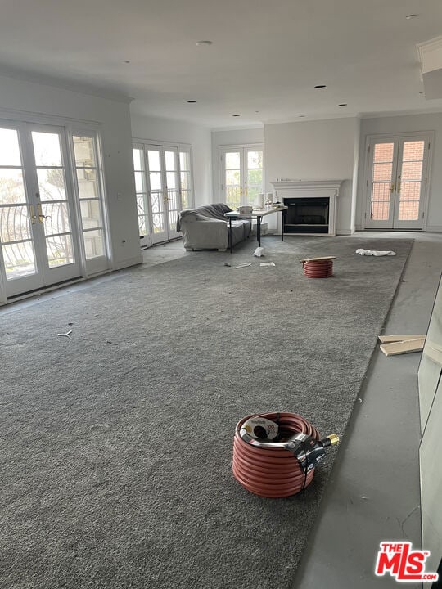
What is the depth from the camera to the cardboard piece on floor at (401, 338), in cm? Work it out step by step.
Opposite edges: (378, 339), (424, 338)
Actual size across the line of sight ~ 37.9 cm
Size in the image = sqrt((424 - 378)**2 + (339 - 338)**2) = 46 px
Focal length ~ 430 px
Distance from the camera = focal length * actual size / size in the image = 430 * 37.9 / 46 = 354.3 cm
